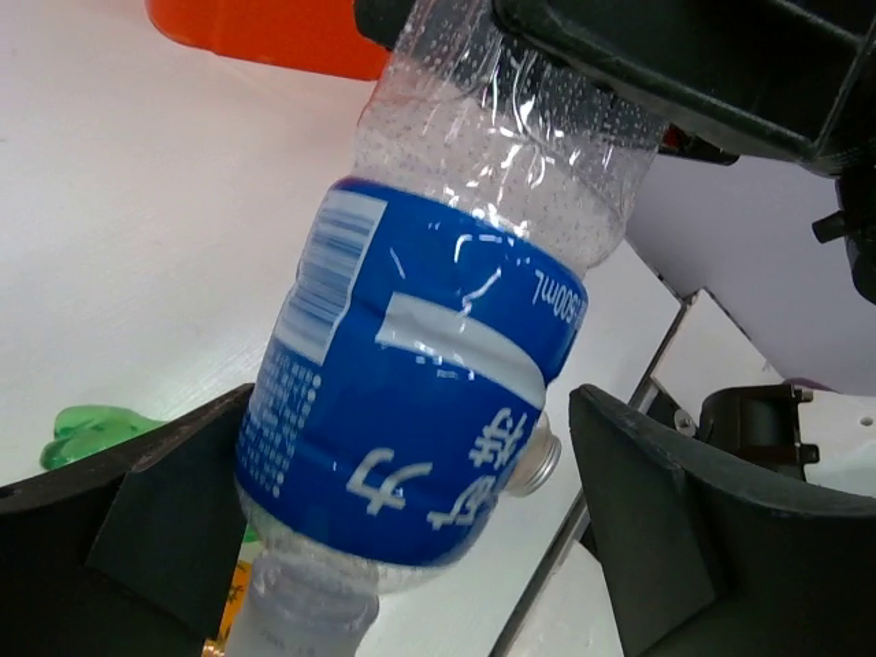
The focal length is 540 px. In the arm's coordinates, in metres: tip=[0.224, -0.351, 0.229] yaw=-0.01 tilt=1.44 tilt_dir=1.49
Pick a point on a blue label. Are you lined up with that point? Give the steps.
Blue label: at (427, 327)
Where the gripper would land if lowered vertically: (420, 394)
Offset right in the picture ≈ -0.023 m
Offset up in the picture ≈ -0.011 m, after correcting for the viewing angle (in raw pixels, the point is above the landing spot)
Picture right, in the arm's axes = (cos(yaw), sin(yaw)) = (cos(-0.01), sin(-0.01)) = (1.000, -0.010)
Picture up, in the arm's axes = (-sin(yaw), cos(yaw)) = (0.010, 1.000)
Move = offset right × picture right + offset up × picture up = -0.023 × (1.000, -0.010) + (-0.011) × (0.010, 1.000) = (-0.023, -0.011) m
New position = tip + move = (0.224, -0.351) + (-0.023, -0.011) = (0.201, -0.362) m
Distance to move = √((-0.023)² + (-0.011)²) = 0.025 m
Lined up (within 0.02 m)? 0.025 ≥ 0.02, so no
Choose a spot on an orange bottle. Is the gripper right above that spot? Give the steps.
Orange bottle: at (308, 34)
Where the gripper would land if lowered vertically: (420, 394)
Offset right in the picture ≈ -0.036 m
Offset up in the picture ≈ 0.383 m
Picture right, in the arm's axes = (cos(yaw), sin(yaw)) = (cos(-0.01), sin(-0.01)) = (1.000, -0.010)
Picture up, in the arm's axes = (-sin(yaw), cos(yaw)) = (0.010, 1.000)
Move = offset right × picture right + offset up × picture up = -0.036 × (1.000, -0.010) + 0.383 × (0.010, 1.000) = (-0.032, 0.383) m
New position = tip + move = (0.224, -0.351) + (-0.032, 0.383) = (0.192, 0.032) m
Distance to move = √((-0.032)² + 0.383²) = 0.384 m
Lined up (within 0.02 m)? 0.384 ≥ 0.02, so no
